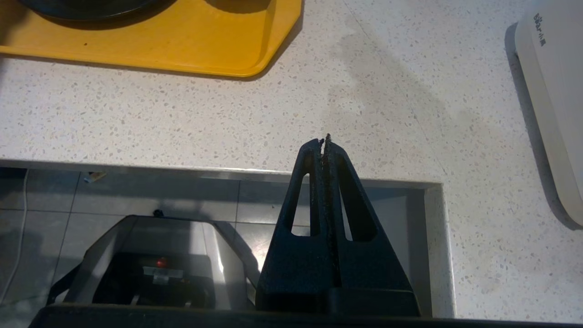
From the viewpoint of this photo, the white appliance at x=553, y=91 is 26cm away.
Going straight from the white appliance at x=553, y=91 to pixel x=66, y=113 covers 46cm.
The distance from the camera to pixel x=227, y=228 comes out to 110cm.
Between pixel x=141, y=17 and pixel x=195, y=192, the lens is nearest to pixel x=141, y=17.
The camera is separated from pixel x=66, y=113 by 28cm.
Judging by eye, pixel x=114, y=135 is 28cm from the camera.
Measured from the camera, pixel x=147, y=14 is 31cm away.
The depth of pixel x=59, y=213 is 109cm.
